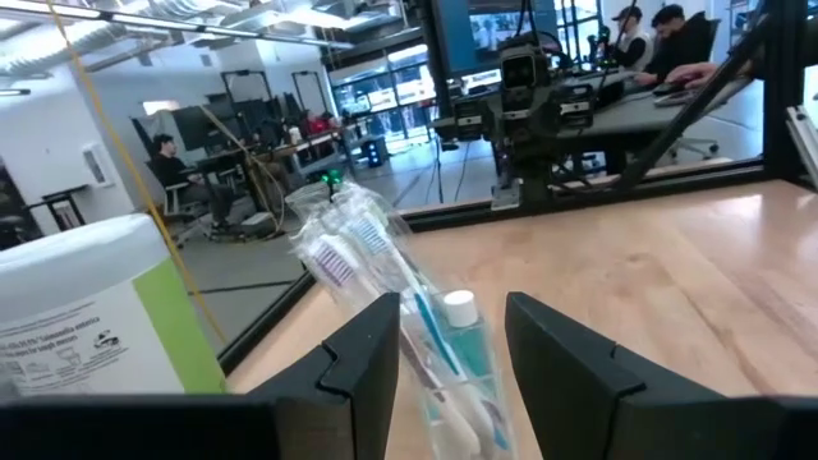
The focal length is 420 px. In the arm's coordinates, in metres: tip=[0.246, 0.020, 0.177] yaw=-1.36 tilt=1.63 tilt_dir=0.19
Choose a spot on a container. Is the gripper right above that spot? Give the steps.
Container: pixel (100, 330)
Going straight down, the gripper lands: below the picture
Gap right in the picture ≈ -0.207 m
Gap up in the picture ≈ 0.116 m
Picture right, in the arm's axes = (cos(yaw), sin(yaw)) = (cos(-1.36), sin(-1.36)) = (0.209, -0.978)
Picture up, in the arm's axes = (-sin(yaw), cos(yaw)) = (0.978, 0.209)
Move = gap right · picture right + gap up · picture up = -0.207 · (0.209, -0.978) + 0.116 · (0.978, 0.209) = (0.070, 0.227) m
Goal = tip + move = (0.246, 0.020) + (0.070, 0.227) = (0.316, 0.247) m
Length of the move = √(0.070² + 0.227²) = 0.238 m
Lined up (within 0.02 m)? 0.238 ≥ 0.02, so no
